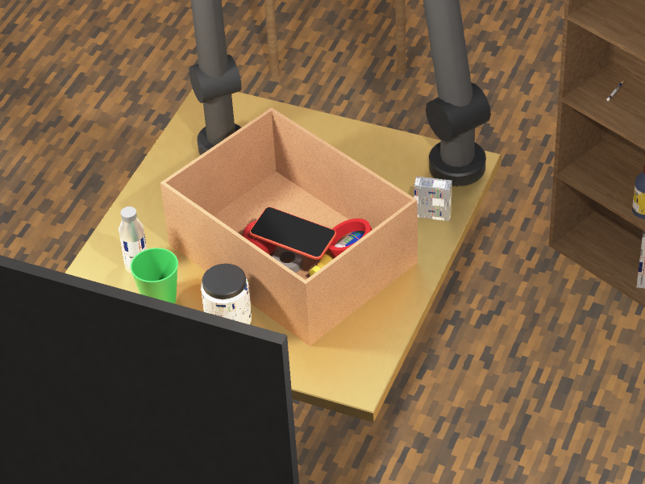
Out of the jar at (226,293) and the spot at pixel (612,322), which is closer in?

The nearer one is the jar at (226,293).

What distance separates the phone at (293,233) from the camera?

It's roughly 352 cm from the lens.

Tell me the distance from the viewpoint to the bottle at (131,235).

I'd say 351 cm.

Work out which of the spot at pixel (255,87) and the spot at pixel (368,198) is closer to the camera.

The spot at pixel (368,198), by the look of it.

Estimate the distance between the camera and the box at (433,198).

Roughly 361 cm.

Is the spot at pixel (192,48) located more distant from the camera compared to the spot at pixel (252,260)? Yes or no?

yes

Please identify which of the spot at pixel (334,417) and the spot at pixel (242,302) is nearest the camera.

The spot at pixel (242,302).

